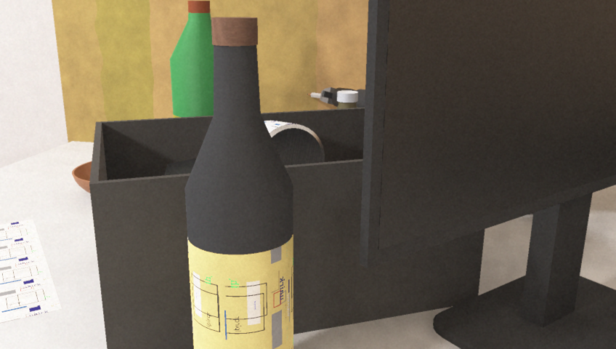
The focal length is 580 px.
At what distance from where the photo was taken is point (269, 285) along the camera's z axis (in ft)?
1.306

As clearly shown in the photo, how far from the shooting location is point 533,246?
1.815 ft

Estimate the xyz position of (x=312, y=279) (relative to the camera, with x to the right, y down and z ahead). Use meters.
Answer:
(0.005, 0.101, 0.554)

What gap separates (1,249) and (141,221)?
376 mm

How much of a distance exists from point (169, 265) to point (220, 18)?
235 millimetres

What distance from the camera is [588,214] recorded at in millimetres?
559

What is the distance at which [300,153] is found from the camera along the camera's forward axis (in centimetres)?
61.9

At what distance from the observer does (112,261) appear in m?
0.487

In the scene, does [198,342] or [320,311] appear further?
[320,311]

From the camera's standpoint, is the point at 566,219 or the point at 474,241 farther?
the point at 474,241

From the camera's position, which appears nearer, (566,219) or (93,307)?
(566,219)

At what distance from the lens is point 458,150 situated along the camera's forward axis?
15.93 inches

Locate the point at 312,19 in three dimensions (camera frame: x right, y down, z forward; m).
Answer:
(0.009, -0.304, 1.130)

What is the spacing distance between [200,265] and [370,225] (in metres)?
0.120

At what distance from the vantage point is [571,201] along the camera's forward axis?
53.4cm

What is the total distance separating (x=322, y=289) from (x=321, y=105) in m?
0.665

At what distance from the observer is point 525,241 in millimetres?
788

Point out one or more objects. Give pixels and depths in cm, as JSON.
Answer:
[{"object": "bottle", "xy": [240, 210], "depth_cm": 37.5}]
